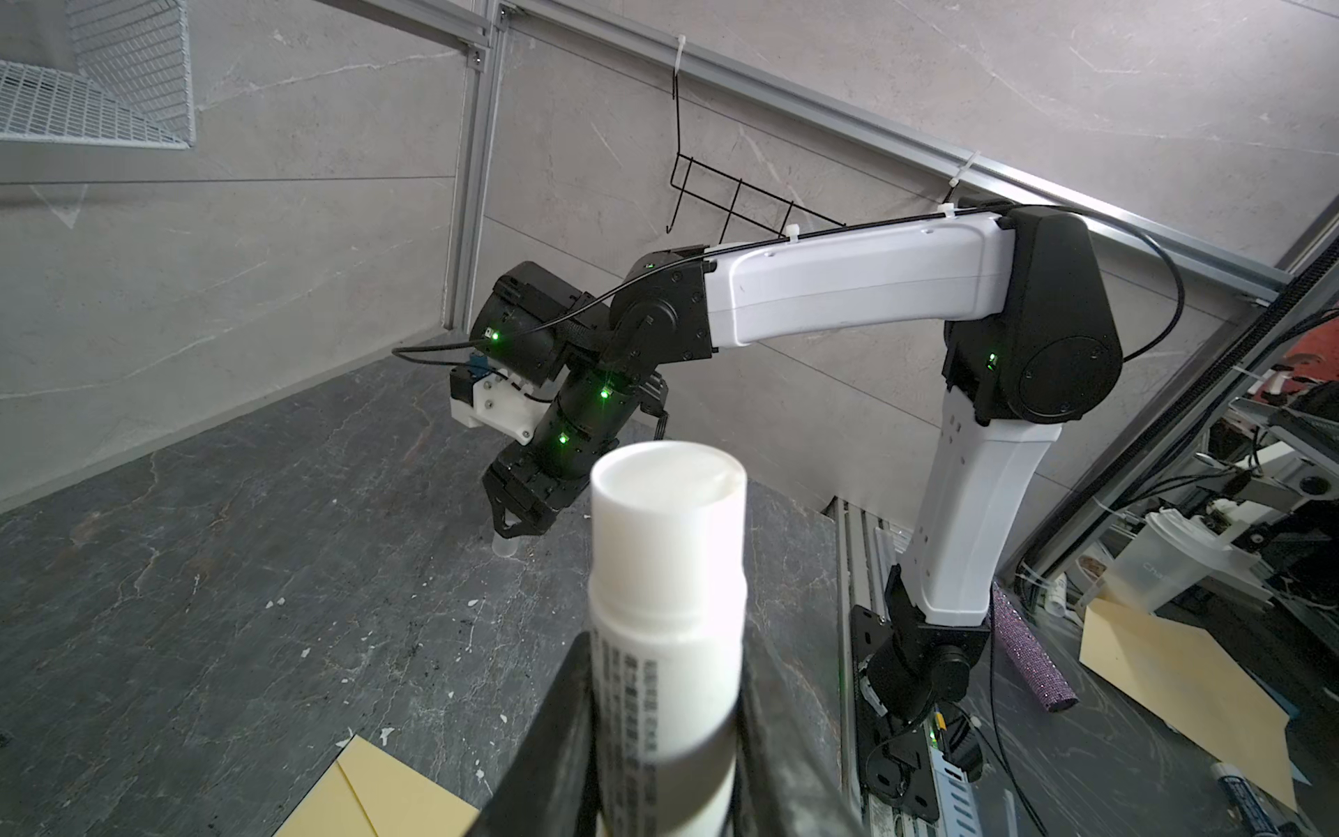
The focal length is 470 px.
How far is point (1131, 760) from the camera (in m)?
0.54
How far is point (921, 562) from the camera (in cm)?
41.1
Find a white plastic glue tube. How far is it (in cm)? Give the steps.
Location: (667, 797)
Endpoints: (594, 638), (741, 639)
Size in pixels = sqrt((741 - 594)^2 + (639 - 638)^2) = 147 px
True size ≈ 2.2 cm
Depth = focal length * true size / size in pixels = 470 * 2.2 / 147 = 7.0 cm
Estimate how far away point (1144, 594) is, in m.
0.67
